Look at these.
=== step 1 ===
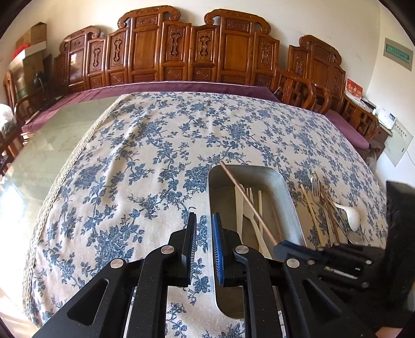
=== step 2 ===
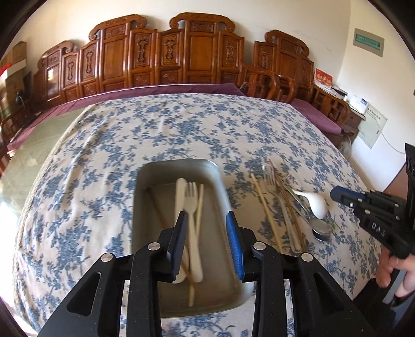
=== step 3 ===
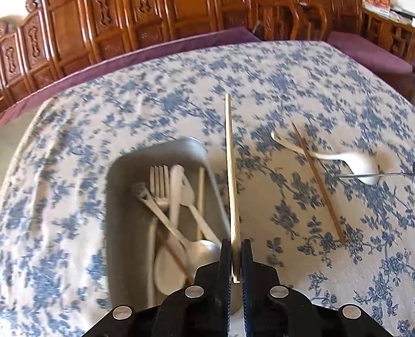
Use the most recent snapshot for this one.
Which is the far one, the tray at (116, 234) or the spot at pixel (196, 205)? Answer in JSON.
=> {"estimate": "spot at pixel (196, 205)"}
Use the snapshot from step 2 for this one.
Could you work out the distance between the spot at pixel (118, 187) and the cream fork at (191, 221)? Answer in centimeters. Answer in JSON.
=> {"estimate_cm": 15.0}
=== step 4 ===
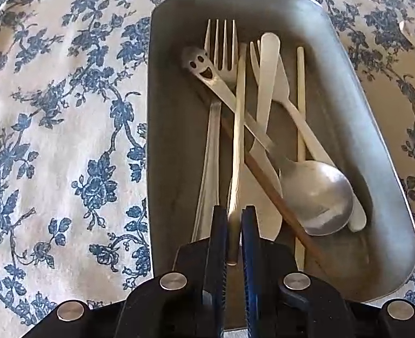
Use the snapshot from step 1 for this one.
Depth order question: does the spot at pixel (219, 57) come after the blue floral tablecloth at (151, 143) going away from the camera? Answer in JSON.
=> {"estimate": true}
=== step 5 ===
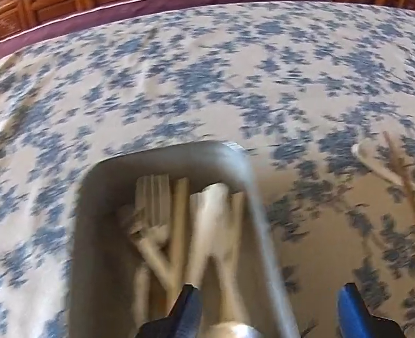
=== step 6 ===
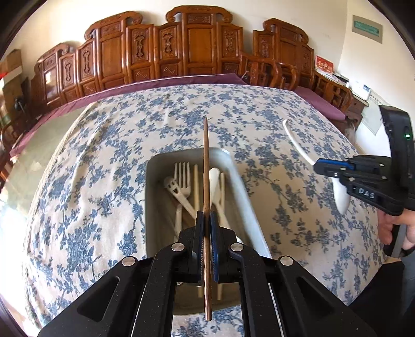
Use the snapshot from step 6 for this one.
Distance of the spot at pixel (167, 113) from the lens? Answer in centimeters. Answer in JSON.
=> {"estimate_cm": 41.0}
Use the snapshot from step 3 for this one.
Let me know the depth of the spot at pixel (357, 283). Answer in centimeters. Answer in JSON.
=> {"estimate_cm": 18.6}
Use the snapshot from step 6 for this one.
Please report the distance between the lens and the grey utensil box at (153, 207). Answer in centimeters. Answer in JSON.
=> {"estimate_cm": 20.3}
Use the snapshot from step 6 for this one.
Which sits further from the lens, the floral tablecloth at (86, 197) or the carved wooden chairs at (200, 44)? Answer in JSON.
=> {"estimate": "carved wooden chairs"}
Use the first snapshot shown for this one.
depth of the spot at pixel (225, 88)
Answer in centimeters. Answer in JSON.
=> {"estimate_cm": 105.3}
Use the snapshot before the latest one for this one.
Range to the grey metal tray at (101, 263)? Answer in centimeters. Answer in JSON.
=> {"estimate_cm": 22.5}
